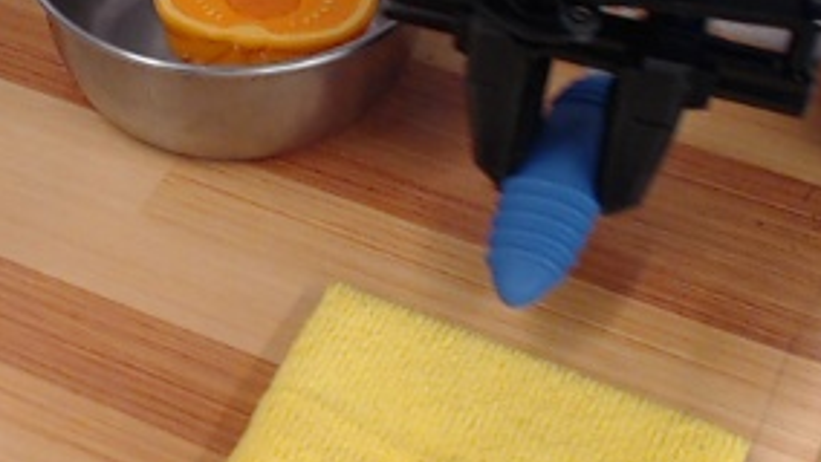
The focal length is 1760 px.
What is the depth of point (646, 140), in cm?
41.6
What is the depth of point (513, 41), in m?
0.412
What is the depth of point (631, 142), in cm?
41.8
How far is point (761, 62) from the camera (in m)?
0.405
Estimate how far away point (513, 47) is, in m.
0.414
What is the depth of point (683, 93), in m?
0.403
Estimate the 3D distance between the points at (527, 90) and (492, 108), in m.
0.013
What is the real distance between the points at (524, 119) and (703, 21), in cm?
5.7
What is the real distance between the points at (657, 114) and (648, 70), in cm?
1.2
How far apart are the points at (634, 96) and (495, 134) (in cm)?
3.8
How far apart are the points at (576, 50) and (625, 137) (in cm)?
2.4
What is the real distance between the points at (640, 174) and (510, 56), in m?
0.044
